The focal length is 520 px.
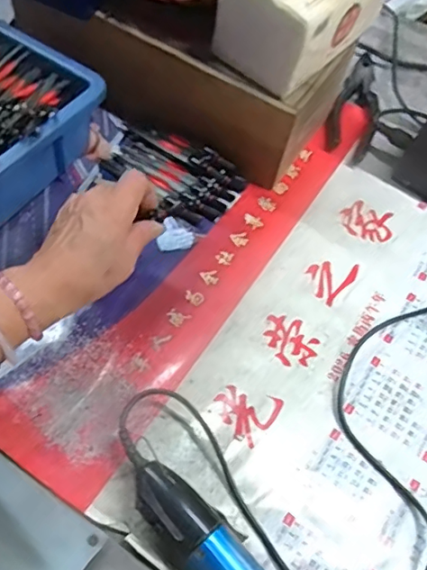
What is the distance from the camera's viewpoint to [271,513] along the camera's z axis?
388mm

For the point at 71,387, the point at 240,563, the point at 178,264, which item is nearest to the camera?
the point at 240,563

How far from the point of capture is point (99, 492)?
14.78 inches

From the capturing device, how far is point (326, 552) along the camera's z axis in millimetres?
377

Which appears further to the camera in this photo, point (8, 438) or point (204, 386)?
point (204, 386)

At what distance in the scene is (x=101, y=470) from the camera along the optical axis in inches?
15.15

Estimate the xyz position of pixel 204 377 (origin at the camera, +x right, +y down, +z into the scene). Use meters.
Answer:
(-0.008, 0.080, 0.440)

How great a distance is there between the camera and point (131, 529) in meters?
0.361

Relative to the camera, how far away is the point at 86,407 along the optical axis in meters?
0.411

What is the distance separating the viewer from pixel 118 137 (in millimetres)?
577

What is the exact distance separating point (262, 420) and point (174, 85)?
13.22 inches

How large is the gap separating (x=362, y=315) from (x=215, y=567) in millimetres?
266

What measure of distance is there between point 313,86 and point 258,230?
0.443 ft

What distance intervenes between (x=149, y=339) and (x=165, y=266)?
0.080 metres

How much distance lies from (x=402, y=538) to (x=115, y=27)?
516mm

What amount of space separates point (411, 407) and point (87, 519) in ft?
0.930

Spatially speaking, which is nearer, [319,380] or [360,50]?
[319,380]

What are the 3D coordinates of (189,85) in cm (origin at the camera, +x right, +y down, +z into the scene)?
(-2.6, -19.1, 53.0)

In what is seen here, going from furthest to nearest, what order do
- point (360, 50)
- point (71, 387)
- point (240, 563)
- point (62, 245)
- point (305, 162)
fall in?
point (360, 50) → point (305, 162) → point (71, 387) → point (62, 245) → point (240, 563)

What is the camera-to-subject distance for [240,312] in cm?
48.0

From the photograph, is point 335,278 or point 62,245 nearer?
point 62,245

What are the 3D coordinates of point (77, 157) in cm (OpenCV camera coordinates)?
(-14.3, -13.1, 54.7)

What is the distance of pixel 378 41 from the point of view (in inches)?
27.71
